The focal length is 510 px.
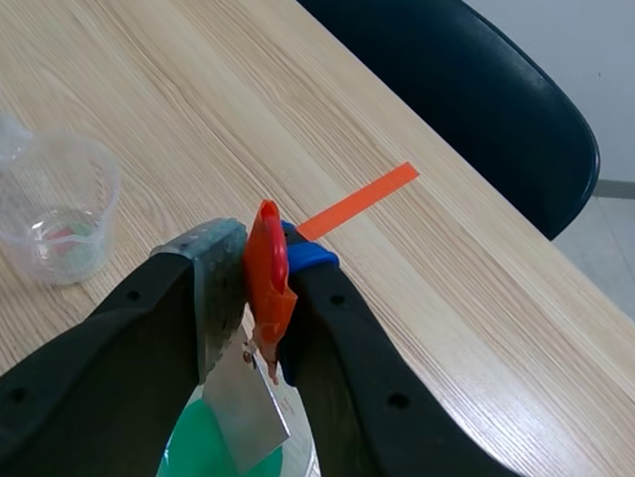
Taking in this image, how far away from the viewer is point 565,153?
0.525 meters

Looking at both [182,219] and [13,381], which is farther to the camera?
[182,219]

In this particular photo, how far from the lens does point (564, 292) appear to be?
500 mm

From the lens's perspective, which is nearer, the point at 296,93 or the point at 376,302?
the point at 376,302

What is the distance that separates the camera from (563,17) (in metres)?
1.022

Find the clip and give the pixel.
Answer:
[267,270]

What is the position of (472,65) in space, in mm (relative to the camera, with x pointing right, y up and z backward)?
(173, 194, -567)

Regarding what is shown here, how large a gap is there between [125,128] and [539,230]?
434 millimetres

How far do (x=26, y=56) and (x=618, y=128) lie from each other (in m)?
1.377

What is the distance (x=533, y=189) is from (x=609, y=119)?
950mm

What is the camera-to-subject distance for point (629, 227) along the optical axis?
5.185ft

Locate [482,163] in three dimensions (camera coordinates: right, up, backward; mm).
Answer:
(185, 84, -575)

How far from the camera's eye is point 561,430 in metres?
0.428

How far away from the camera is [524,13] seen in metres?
1.007

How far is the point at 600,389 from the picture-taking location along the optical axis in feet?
1.501

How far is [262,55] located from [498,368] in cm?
40.6

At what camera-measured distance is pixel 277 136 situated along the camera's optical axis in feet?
1.684

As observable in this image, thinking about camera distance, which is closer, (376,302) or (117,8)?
(376,302)
